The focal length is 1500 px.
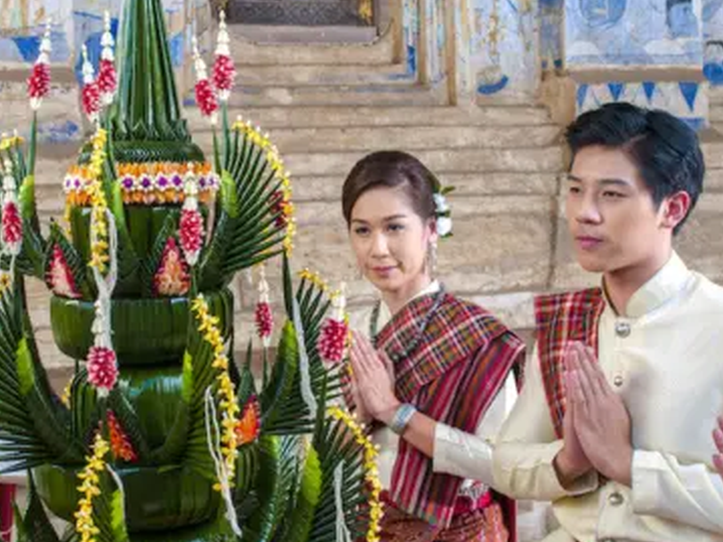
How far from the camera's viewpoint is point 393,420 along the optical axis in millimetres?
3548

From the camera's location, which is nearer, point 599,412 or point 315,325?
point 315,325

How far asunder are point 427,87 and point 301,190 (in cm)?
101

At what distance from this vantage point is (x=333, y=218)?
5.28 m

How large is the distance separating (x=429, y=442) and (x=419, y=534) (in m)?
0.26

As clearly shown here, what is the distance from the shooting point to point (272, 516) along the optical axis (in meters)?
2.15

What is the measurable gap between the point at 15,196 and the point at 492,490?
6.66 ft

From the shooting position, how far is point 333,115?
576cm

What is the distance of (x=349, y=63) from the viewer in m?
6.06

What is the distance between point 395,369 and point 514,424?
382mm

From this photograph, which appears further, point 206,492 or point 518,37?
point 518,37

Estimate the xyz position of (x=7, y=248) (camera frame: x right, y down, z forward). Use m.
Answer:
(-0.49, -0.03, 2.03)

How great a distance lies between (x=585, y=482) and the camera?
321cm

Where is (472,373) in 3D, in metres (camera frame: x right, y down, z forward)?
(0.26, 0.25, 3.65)

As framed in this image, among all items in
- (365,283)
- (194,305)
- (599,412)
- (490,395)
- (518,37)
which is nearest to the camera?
(194,305)

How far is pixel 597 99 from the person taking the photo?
20.2ft

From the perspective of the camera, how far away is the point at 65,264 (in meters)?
2.05

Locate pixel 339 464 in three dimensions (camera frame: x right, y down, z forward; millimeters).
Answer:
(-33, 278, 2179)

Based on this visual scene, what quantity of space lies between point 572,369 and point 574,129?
533mm

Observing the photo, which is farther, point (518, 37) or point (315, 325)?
point (518, 37)

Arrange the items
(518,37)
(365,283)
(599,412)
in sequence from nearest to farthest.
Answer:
(599,412) < (365,283) < (518,37)

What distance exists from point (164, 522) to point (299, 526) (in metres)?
0.19

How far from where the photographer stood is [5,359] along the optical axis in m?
2.03
